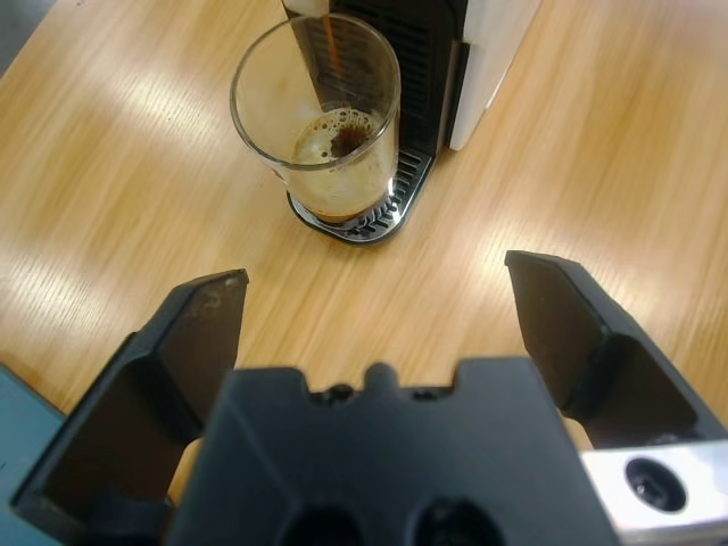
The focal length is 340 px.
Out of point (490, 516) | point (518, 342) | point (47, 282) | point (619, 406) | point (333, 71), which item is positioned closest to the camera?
point (490, 516)

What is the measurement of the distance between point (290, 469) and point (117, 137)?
33.4 cm

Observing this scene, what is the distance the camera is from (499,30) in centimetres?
15.7

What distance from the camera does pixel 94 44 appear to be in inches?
11.31

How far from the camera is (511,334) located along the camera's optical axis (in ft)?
0.73

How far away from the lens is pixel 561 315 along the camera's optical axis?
0.09 m

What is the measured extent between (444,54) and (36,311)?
32.7 centimetres

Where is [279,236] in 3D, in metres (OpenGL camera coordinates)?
(-0.067, 0.043, -0.245)

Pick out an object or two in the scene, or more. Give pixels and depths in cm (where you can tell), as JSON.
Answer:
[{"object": "coffee", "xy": [339, 143], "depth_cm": 19.6}, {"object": "glass", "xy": [321, 126]}]

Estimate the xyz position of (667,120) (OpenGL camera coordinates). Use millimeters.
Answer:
(210, 125, -235)

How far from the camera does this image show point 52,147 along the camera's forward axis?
274 mm

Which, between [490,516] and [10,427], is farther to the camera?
[10,427]

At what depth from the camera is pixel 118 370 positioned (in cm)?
6.7

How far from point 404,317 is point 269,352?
0.10m

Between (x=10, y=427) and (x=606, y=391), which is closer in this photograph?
(x=606, y=391)

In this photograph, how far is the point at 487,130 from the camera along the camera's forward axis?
24.5 centimetres

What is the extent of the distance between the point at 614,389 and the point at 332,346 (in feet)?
0.57

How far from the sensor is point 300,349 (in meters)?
0.23
